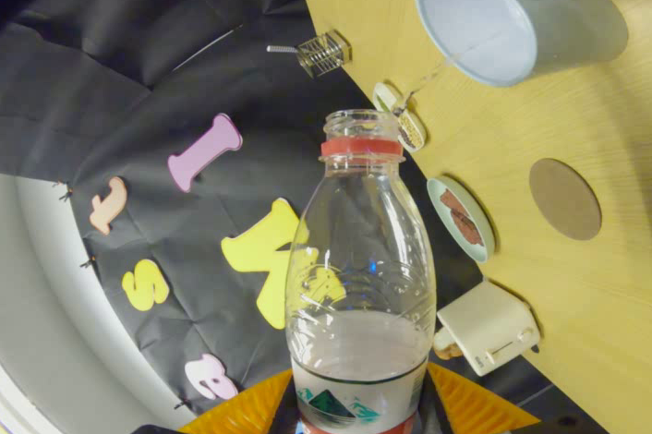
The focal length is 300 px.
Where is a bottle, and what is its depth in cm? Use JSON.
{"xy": [360, 286], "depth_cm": 10.0}
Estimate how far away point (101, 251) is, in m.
1.021
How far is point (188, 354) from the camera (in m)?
1.024
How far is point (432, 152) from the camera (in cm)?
55.7
